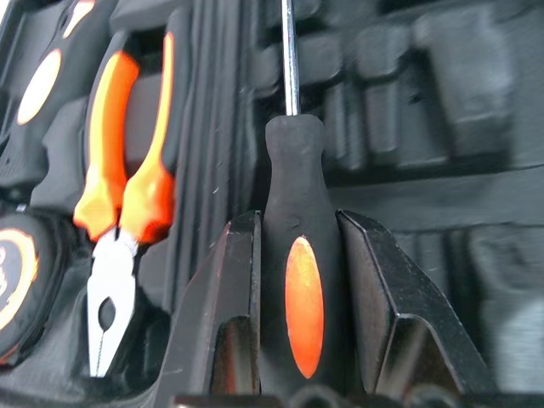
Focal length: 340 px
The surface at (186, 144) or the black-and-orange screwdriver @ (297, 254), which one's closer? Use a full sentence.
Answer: From the camera's viewpoint, the closer of the black-and-orange screwdriver @ (297, 254) and the surface at (186, 144) is the black-and-orange screwdriver @ (297, 254).
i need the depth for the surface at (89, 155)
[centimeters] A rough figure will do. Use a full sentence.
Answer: From the lens, the surface at (89, 155) is about 14 centimeters away.
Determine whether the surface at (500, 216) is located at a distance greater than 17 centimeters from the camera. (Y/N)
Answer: N
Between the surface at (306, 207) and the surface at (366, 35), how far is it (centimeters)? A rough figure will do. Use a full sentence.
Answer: The real-world distance between the surface at (366, 35) and the surface at (306, 207) is approximately 7 centimeters.
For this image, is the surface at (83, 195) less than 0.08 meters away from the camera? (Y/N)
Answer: N
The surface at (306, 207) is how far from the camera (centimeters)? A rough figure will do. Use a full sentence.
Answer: Along the camera's viewing axis, the surface at (306, 207) is 8 centimeters out.
